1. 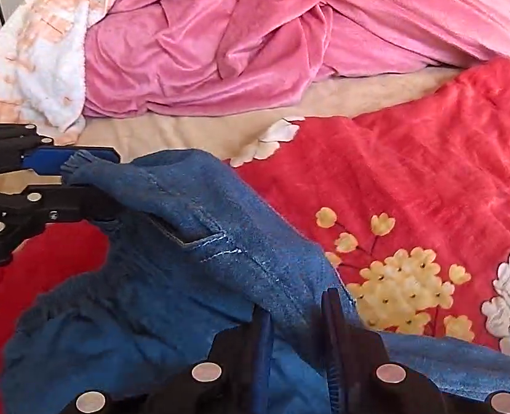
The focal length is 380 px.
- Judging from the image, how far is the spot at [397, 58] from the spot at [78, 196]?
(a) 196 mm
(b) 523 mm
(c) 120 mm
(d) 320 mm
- (b)
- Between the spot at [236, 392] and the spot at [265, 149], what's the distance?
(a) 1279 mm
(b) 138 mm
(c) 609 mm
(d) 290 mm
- (d)
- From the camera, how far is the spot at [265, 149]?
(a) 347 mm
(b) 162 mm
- (a)
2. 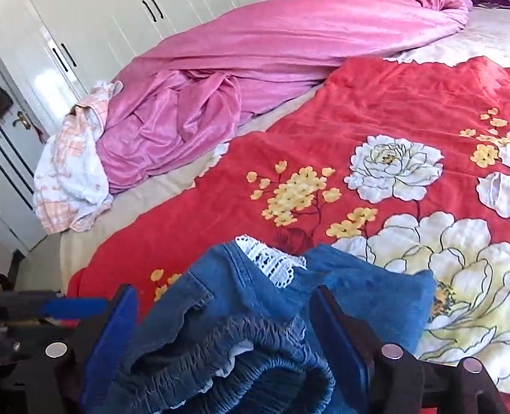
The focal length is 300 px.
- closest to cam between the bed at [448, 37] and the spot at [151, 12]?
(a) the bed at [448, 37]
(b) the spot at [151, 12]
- (a)
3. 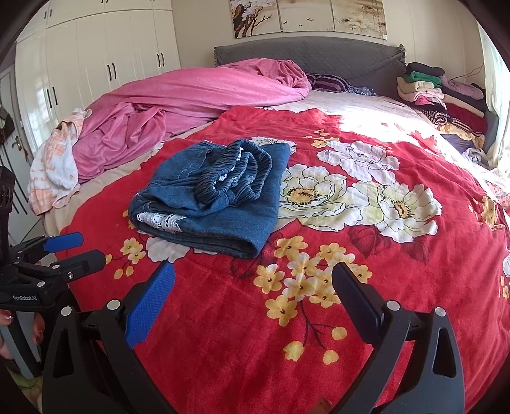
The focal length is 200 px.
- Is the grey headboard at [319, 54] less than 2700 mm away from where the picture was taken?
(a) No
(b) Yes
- (b)
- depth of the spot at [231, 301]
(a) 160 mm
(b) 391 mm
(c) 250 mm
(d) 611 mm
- (a)
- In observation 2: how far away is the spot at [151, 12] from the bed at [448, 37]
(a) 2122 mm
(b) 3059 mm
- (a)
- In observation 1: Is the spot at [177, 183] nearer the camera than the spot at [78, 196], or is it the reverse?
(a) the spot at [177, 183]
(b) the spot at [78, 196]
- (a)
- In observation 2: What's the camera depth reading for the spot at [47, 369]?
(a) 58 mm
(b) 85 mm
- (a)
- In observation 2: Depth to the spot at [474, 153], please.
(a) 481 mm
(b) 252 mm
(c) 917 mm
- (b)
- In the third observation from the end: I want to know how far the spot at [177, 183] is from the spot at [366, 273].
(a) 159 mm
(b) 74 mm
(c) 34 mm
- (a)
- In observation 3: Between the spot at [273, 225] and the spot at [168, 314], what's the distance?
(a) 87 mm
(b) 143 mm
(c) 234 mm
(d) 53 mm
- (b)
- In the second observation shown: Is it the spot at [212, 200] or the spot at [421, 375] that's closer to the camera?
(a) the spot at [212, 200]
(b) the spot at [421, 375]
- (b)
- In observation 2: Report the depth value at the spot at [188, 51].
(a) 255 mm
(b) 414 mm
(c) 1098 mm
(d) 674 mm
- (d)
